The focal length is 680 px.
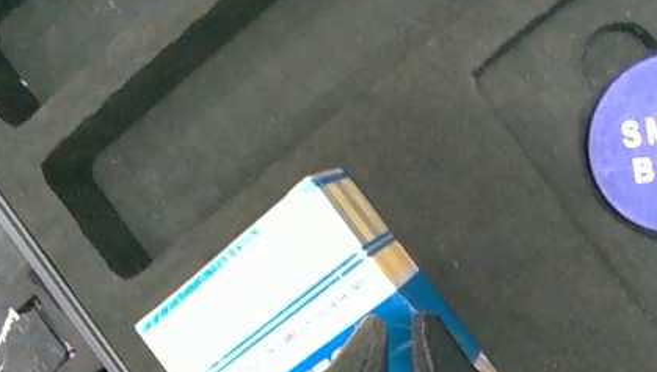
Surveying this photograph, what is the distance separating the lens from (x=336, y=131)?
0.172m

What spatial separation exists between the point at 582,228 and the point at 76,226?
13.4cm

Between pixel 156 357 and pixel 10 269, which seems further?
pixel 10 269

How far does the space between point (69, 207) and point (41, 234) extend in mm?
11

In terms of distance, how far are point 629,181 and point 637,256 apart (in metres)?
0.020

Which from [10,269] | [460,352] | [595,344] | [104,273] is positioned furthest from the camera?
[10,269]

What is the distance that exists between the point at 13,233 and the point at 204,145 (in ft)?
0.186

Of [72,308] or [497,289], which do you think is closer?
[497,289]

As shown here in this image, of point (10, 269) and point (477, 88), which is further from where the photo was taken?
point (10, 269)

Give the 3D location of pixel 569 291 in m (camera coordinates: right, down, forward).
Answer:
(0.059, 0.025, 0.158)

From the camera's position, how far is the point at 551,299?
0.523 ft

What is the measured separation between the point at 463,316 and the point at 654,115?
72mm

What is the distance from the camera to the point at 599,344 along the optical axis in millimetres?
157

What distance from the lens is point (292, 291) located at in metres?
0.165

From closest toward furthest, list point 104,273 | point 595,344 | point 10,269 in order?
1. point 595,344
2. point 104,273
3. point 10,269

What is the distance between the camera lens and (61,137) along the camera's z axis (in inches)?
7.57

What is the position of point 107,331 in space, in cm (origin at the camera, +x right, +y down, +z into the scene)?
(-5.9, 4.0, 18.9)

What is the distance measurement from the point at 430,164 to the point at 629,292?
0.059m

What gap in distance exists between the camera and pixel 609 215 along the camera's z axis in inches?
6.65

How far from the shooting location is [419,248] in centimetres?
16.7

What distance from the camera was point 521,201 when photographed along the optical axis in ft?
0.528

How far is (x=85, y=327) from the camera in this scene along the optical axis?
0.190 metres

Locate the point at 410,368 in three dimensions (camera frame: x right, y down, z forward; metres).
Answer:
(0.018, 0.040, 0.145)
